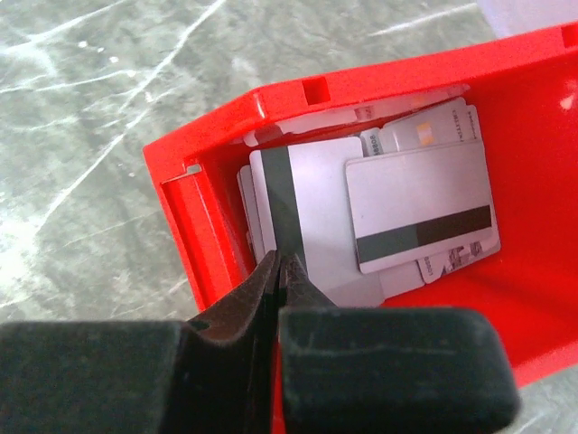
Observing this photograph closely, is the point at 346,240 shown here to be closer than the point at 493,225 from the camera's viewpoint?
Yes

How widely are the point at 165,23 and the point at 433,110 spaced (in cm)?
13.2

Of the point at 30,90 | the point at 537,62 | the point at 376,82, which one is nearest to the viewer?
the point at 376,82

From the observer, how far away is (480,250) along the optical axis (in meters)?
0.19

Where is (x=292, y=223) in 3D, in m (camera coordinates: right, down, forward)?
(-0.002, 0.004, 0.153)

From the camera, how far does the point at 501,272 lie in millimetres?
186

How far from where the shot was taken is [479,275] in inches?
7.40

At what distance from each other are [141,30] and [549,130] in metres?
0.19

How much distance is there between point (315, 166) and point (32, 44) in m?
0.13

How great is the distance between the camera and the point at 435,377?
31 mm

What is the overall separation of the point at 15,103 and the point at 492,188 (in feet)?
0.77

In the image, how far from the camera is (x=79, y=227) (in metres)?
0.16

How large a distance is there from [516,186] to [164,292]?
0.18m

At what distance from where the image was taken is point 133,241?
164 millimetres

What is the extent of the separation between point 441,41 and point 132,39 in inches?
6.13

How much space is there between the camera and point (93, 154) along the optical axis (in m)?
0.16

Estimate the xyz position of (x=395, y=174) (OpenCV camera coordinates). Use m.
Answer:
(0.047, -0.019, 0.167)

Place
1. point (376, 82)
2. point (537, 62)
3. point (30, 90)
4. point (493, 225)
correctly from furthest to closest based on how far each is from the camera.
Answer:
point (493, 225) → point (30, 90) → point (537, 62) → point (376, 82)

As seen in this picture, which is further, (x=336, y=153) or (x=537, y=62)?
(x=336, y=153)

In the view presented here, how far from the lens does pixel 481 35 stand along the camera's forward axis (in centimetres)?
19.5

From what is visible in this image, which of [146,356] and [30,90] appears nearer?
[146,356]

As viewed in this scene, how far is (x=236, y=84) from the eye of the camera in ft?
0.55

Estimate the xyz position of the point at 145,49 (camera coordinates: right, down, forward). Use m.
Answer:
(-0.067, -0.074, 0.158)
